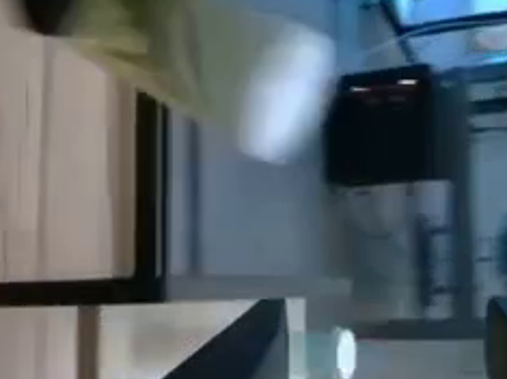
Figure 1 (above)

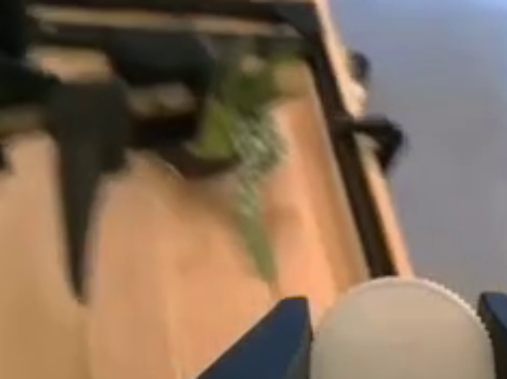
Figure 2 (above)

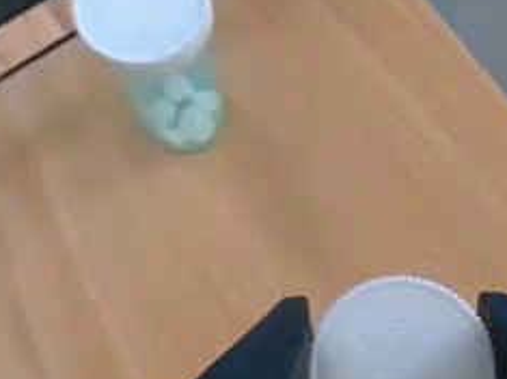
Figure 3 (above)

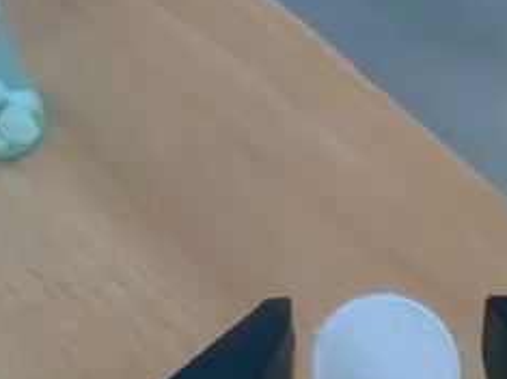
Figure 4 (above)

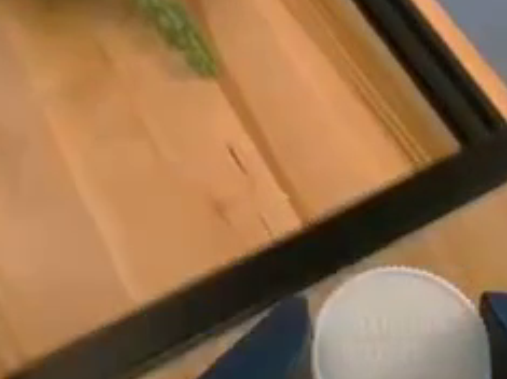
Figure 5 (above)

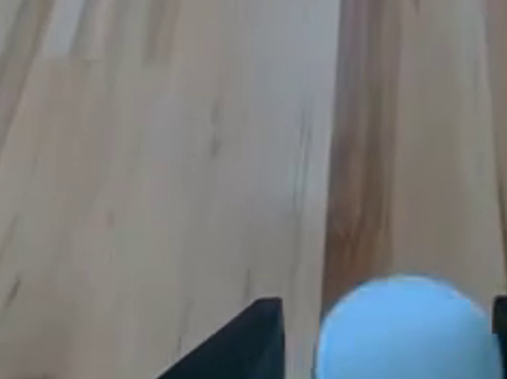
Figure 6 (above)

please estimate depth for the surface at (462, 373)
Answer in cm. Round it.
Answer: 9
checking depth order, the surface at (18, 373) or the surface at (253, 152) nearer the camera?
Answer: surface at (18, 373)
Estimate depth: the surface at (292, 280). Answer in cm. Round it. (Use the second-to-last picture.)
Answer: 14
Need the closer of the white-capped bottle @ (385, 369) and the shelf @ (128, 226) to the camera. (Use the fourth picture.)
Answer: white-capped bottle
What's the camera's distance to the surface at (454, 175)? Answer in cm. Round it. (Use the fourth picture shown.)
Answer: 19
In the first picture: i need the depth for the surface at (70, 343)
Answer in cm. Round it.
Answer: 49
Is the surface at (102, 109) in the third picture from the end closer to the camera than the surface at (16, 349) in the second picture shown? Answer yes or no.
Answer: Yes
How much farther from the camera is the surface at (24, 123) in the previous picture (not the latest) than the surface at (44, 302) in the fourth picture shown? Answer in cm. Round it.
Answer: 20
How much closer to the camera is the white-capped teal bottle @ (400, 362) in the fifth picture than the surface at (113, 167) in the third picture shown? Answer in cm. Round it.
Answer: 10
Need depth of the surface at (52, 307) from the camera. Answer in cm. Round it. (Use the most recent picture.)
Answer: 17
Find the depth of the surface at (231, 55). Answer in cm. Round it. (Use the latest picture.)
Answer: 21
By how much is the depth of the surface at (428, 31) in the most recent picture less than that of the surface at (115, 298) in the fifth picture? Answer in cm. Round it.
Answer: 13
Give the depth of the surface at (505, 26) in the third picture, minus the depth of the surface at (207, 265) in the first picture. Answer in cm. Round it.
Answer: -96
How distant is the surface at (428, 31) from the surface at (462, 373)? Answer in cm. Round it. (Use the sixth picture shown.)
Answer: 14
